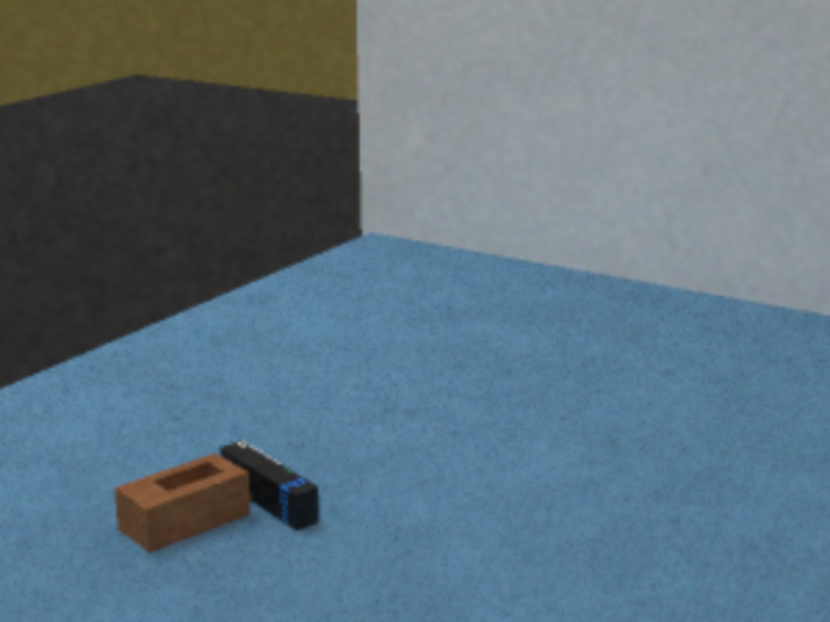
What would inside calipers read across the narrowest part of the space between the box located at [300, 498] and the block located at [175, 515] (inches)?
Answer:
About 0.4 in
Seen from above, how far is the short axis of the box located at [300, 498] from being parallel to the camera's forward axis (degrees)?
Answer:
About 51 degrees
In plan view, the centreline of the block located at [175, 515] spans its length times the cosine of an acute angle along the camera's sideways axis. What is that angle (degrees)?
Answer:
About 41 degrees
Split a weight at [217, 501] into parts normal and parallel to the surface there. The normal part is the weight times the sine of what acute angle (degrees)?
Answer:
About 1 degree
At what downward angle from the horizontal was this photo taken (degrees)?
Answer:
About 20 degrees
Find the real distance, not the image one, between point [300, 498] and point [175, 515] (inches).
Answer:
About 3.0 in
